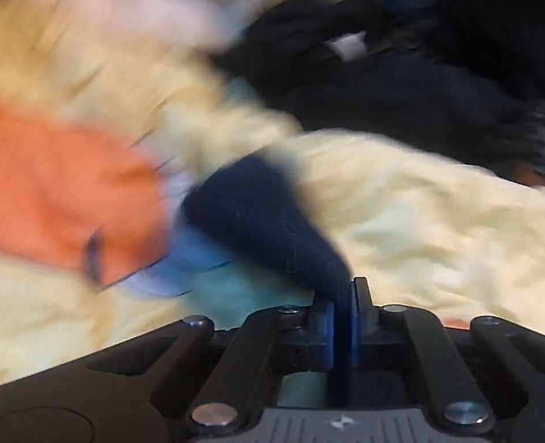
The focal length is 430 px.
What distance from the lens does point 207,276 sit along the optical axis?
17.1 cm

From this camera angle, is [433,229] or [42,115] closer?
[42,115]

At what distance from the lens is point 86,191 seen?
0.164 m

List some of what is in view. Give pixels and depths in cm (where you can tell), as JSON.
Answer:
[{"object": "sheet", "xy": [432, 217], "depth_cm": 25.5}, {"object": "navy sweater", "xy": [266, 217]}]

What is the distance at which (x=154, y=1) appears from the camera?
0.241m

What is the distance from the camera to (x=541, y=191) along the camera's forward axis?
13.07 inches

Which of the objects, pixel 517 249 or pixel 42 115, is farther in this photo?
pixel 517 249

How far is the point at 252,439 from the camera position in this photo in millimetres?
58

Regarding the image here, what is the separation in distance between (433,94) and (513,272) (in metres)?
0.143

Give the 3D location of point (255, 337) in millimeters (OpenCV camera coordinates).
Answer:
(-4, 25, 90)

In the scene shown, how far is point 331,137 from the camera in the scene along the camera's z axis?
24.7cm

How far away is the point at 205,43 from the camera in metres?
0.245

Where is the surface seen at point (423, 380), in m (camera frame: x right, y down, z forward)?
(0.026, 0.029, 0.070)

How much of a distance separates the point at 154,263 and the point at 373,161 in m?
0.146

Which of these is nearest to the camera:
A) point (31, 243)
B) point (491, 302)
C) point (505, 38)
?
point (31, 243)

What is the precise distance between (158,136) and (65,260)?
0.078 m

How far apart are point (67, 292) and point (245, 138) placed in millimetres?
122

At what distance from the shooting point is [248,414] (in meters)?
0.064
